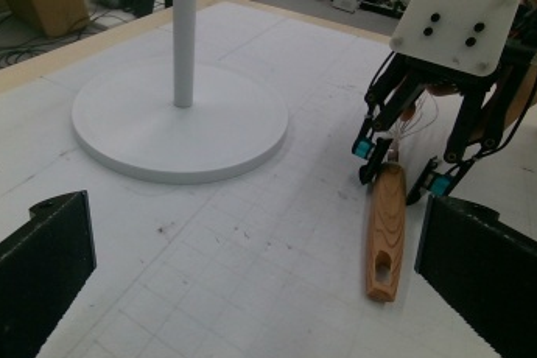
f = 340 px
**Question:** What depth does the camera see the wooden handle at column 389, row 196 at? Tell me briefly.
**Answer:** Roughly 0.248 meters.

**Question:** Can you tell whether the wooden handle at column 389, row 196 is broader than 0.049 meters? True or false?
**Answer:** false

